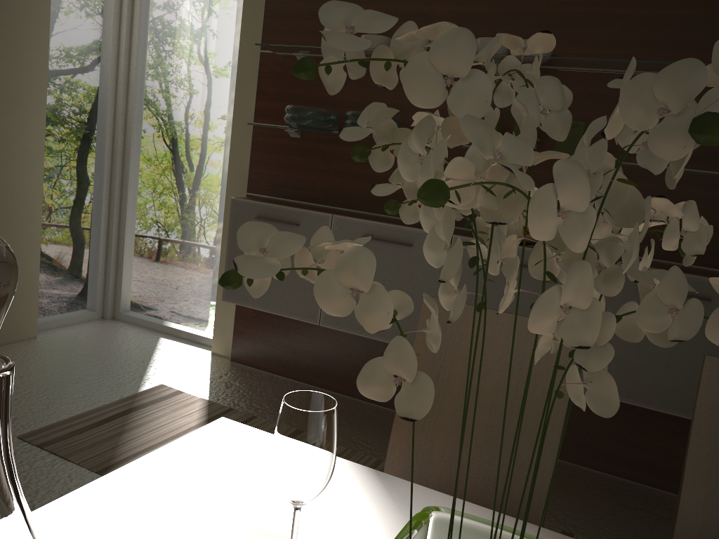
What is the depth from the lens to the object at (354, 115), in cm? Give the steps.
Edges: (343, 120), (401, 118)
Real size across the view ~ 28.7 cm
Apparent size = sqrt((401 - 343)**2 + (120 - 118)**2) = 58 px
Focal length ~ 620 px
Distance from the camera = focal length * real size / apparent size = 620 * 28.7 / 58 = 306.8 cm
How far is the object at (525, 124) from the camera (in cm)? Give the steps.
Edges: (519, 102), (531, 147)
Real size across the view ~ 21.0 cm
Apparent size = sqrt((531 - 519)**2 + (147 - 102)**2) = 47 px
Distance from the camera = focal length * real size / apparent size = 620 * 21.0 / 47 = 277.0 cm
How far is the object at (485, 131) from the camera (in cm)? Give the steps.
Edges: (466, 116), (499, 146)
Real size across the view ~ 20.8 cm
Apparent size = sqrt((499 - 466)**2 + (146 - 116)**2) = 45 px
Distance from the camera = focal length * real size / apparent size = 620 * 20.8 / 45 = 286.6 cm
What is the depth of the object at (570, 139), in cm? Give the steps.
Edges: (577, 121), (562, 152)
Real size across the view ~ 15.3 cm
Apparent size = sqrt((577 - 562)**2 + (152 - 121)**2) = 34 px
Distance from the camera = focal length * real size / apparent size = 620 * 15.3 / 34 = 279.0 cm
